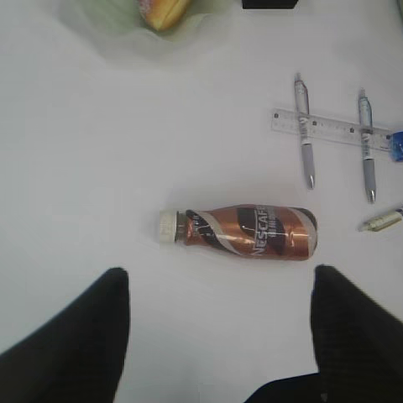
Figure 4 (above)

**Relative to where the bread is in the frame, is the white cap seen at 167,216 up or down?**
down

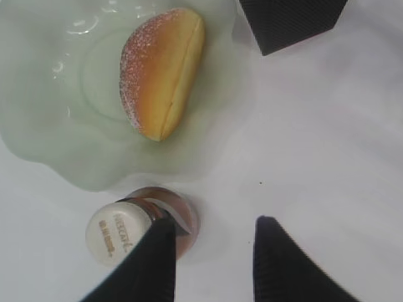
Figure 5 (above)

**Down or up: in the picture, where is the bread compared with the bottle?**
up

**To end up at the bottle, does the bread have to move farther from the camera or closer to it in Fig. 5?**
closer

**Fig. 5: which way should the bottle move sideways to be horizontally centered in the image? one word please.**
right

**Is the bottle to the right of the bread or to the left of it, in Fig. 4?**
right

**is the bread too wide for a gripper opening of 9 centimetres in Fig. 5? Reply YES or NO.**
NO

